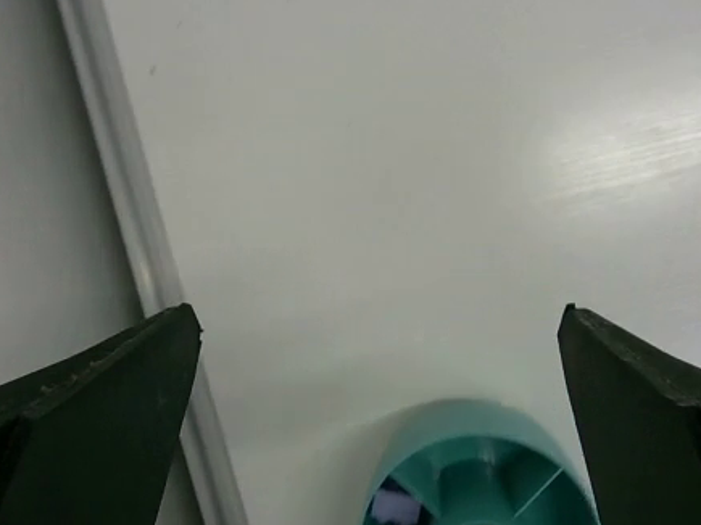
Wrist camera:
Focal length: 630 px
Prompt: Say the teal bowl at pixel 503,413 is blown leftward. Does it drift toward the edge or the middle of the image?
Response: the middle

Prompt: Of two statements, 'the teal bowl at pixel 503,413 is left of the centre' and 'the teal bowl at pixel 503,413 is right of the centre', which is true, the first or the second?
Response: the second

